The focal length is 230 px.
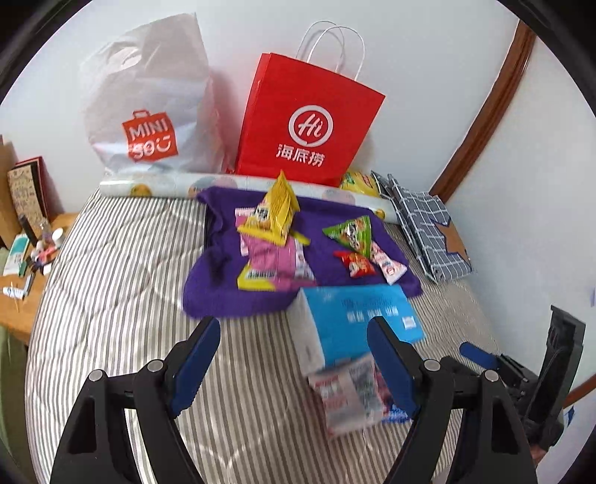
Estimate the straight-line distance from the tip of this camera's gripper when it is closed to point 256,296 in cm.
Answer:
11.5

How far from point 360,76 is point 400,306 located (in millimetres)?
482

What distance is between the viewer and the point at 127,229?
27.6cm

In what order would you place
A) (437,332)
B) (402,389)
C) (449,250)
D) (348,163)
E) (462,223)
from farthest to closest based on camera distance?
(462,223) → (449,250) → (348,163) → (437,332) → (402,389)

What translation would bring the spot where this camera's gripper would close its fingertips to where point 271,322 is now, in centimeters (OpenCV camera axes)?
(-2.6, 4.1, 13.2)

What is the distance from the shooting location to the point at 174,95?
23.2 cm

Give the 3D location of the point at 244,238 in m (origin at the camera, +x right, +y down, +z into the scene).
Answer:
(-0.062, -0.026, 0.282)

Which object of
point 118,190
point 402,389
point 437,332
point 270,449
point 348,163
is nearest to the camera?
point 402,389

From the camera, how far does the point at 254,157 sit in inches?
15.74

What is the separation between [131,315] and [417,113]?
740 mm

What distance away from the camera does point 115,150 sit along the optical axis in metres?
0.265

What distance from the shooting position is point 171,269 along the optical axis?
26.5cm

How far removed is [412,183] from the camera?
2.202 ft

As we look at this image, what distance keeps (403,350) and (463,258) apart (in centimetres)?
61.9

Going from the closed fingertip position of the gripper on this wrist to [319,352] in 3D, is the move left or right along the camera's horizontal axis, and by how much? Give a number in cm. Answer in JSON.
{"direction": "right", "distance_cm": 2.4}

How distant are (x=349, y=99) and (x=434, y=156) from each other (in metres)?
0.439

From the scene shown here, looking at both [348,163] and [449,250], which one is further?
[449,250]

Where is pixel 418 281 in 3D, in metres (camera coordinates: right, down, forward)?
(0.214, 0.039, 0.350)

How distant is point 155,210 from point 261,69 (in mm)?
307

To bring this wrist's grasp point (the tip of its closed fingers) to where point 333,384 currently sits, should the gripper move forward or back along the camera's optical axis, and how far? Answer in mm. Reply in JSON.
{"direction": "forward", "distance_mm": 61}

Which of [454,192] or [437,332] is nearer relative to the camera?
[437,332]

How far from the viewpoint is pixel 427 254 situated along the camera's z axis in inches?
17.09

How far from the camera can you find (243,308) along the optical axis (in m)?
0.242

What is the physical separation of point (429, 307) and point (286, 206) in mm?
326

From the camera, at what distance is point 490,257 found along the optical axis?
0.516 meters

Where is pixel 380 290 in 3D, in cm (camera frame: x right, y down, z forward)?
(10.9, 4.0, 27.2)

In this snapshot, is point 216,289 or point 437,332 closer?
point 216,289
